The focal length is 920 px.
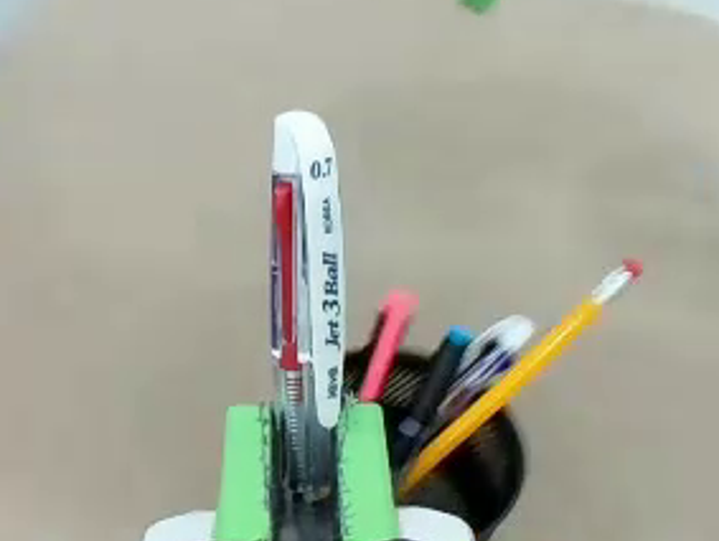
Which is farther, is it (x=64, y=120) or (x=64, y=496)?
(x=64, y=120)

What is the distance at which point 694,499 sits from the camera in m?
0.40

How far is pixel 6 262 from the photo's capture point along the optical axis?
44.0 cm

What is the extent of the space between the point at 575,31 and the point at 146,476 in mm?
534

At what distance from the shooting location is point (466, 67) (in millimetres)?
655

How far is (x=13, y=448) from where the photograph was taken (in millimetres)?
365

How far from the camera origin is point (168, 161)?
1.700 ft

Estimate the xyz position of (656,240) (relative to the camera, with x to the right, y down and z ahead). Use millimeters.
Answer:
(182, -17, 544)

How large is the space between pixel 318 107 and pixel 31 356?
26.3cm

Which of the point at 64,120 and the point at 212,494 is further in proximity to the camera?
the point at 64,120

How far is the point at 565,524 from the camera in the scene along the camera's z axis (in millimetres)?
385

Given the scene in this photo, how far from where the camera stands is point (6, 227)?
18.00 inches

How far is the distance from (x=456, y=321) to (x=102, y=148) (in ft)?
0.74

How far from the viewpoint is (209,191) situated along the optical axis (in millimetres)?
507

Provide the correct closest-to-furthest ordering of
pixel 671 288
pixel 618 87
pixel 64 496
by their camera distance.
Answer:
1. pixel 64 496
2. pixel 671 288
3. pixel 618 87

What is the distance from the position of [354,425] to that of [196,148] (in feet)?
1.35

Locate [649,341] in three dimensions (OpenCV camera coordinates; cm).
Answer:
(15.5, 3.9, 47.6)

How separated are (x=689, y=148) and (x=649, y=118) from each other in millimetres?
40

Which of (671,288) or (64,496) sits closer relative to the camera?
(64,496)

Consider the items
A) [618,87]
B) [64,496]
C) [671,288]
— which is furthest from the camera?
[618,87]

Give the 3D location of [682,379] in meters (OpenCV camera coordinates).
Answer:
(0.169, 0.058, 0.459)

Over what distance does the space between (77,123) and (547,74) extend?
0.35m

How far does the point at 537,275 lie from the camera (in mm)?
501
